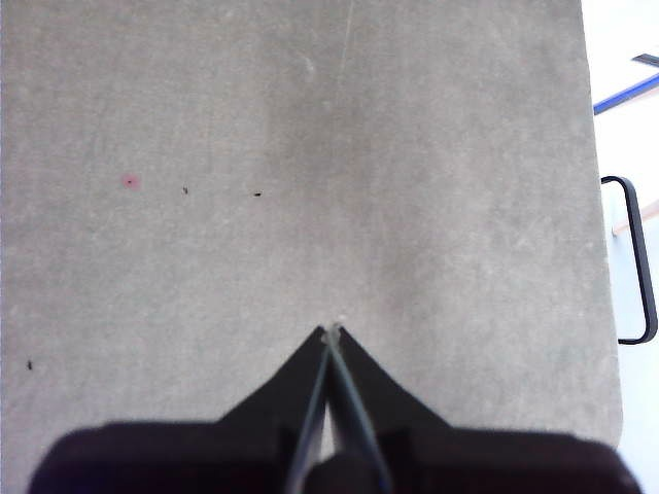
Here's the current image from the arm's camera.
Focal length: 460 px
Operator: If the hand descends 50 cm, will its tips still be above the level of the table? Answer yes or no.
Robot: No.
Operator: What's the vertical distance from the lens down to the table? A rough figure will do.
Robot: 35 cm.
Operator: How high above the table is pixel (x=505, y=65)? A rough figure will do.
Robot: 0 cm.
